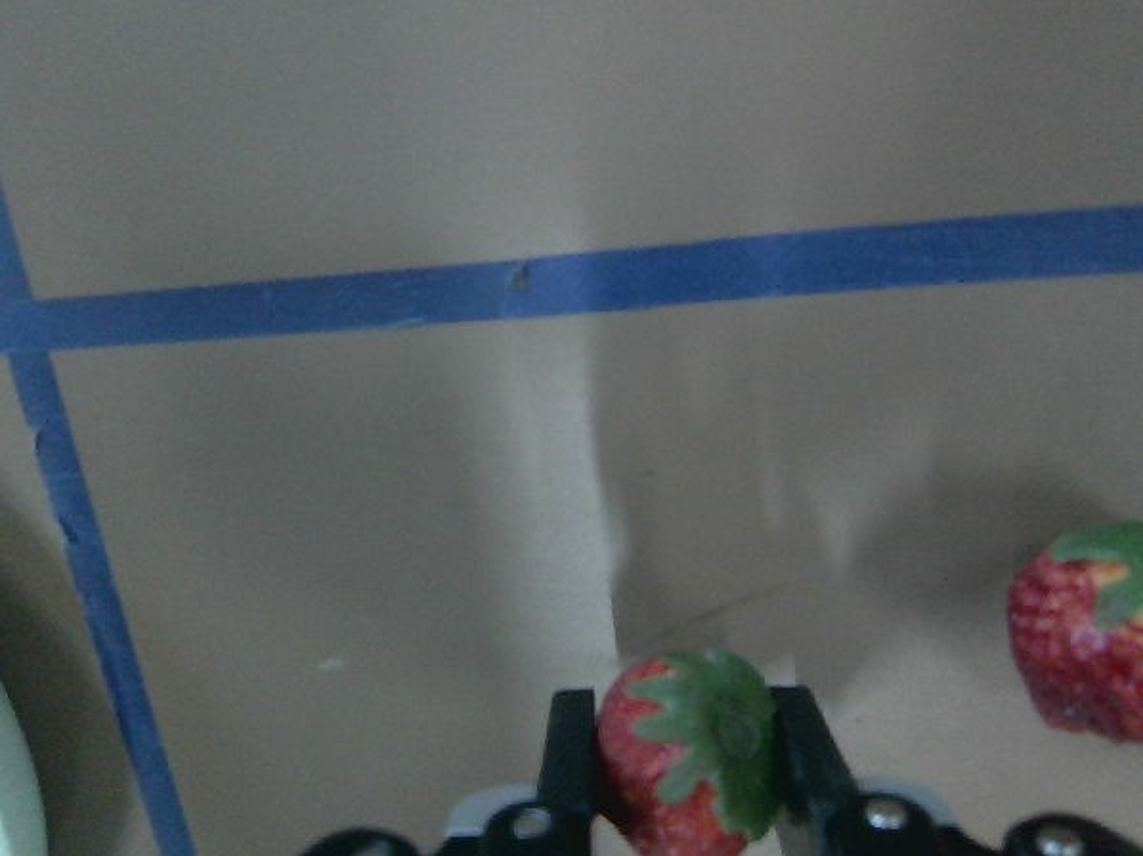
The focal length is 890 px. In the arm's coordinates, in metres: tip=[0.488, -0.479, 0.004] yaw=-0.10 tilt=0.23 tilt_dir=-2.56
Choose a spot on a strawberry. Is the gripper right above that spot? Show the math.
Strawberry: pixel (1115, 614)
Going straight down, the gripper lands at: (681, 744)
Error right in the picture ≈ 0.062 m
Error up in the picture ≈ 0.038 m
Picture right, in the arm's axes = (cos(yaw), sin(yaw)) = (cos(-0.10), sin(-0.10)) = (0.995, -0.100)
Picture up, in the arm's axes = (-sin(yaw), cos(yaw)) = (0.100, 0.995)
Move = error right × picture right + error up × picture up = 0.062 × (0.995, -0.100) + 0.038 × (0.100, 0.995) = (0.065, 0.032) m
New position = tip + move = (0.488, -0.479) + (0.065, 0.032) = (0.553, -0.447) m
Distance to move = √(0.065² + 0.032²) = 0.072 m
Lined up (within 0.02 m)? 0.072 ≥ 0.02, so no
